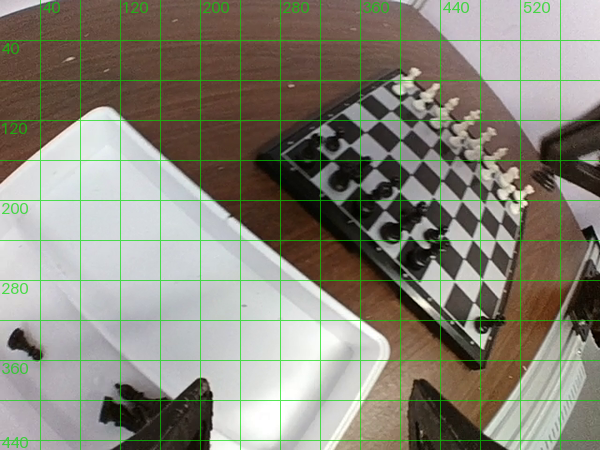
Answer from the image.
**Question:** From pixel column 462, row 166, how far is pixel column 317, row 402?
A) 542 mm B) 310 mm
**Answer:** B)

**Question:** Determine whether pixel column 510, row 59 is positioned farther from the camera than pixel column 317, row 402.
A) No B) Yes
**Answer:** B)

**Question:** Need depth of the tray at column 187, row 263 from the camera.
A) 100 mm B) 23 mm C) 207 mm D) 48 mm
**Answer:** C)

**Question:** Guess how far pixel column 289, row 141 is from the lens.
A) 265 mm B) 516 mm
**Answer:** A)

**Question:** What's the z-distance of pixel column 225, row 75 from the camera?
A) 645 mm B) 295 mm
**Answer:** B)

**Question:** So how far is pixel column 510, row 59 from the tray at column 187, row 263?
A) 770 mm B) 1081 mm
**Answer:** A)

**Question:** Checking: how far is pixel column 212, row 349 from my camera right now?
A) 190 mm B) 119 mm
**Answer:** A)

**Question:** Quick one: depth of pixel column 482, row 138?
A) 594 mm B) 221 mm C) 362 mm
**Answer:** C)

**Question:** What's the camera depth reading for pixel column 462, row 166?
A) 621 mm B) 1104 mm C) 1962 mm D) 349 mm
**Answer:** D)

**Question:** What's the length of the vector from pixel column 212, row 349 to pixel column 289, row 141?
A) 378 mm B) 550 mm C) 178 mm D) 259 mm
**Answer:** C)

